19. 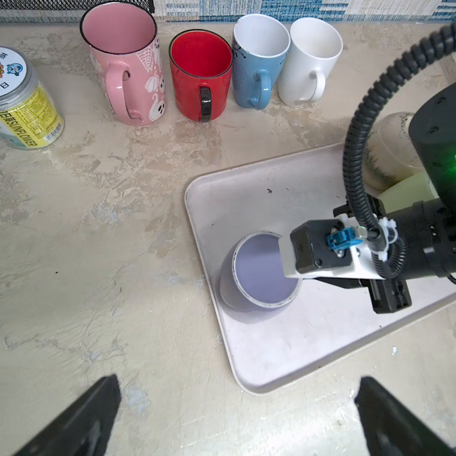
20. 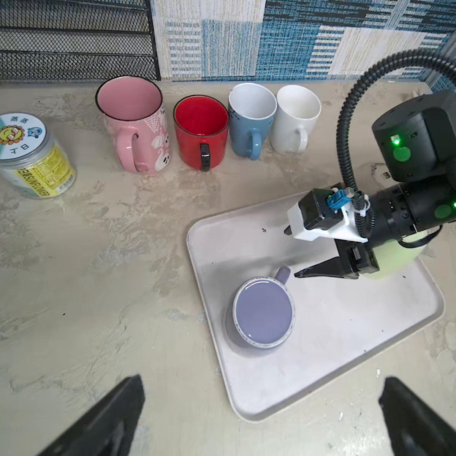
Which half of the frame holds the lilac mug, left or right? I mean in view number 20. Left.
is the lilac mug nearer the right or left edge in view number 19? Left.
